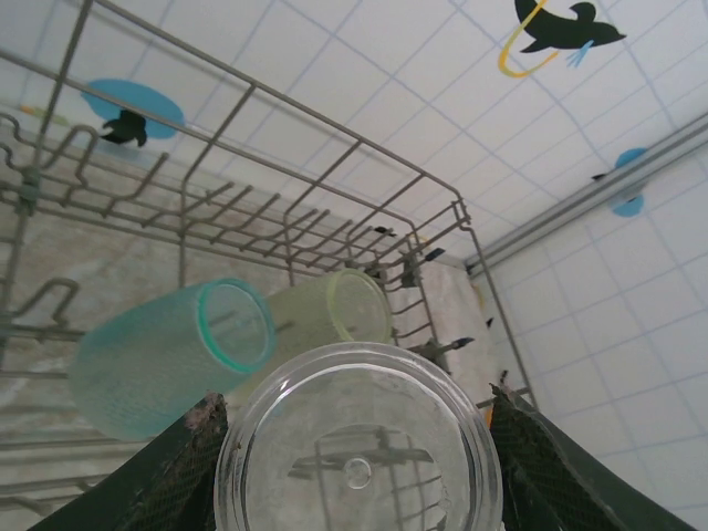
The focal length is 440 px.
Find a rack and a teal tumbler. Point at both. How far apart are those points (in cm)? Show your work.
Rack: pixel (60, 176), depth ≈ 36.0 cm
Teal tumbler: pixel (197, 340), depth ≈ 20.9 cm
Difference in the image plane ≈ 20.4 cm
Depth difference = 36.0 - 20.9 = 15.1 cm
Distance = √(difference in the image plane² + depth difference²) = √(20.4² + 15.1²) = 25.4 cm
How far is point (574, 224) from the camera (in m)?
0.732
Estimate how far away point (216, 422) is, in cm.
8.2
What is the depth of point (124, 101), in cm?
39.6
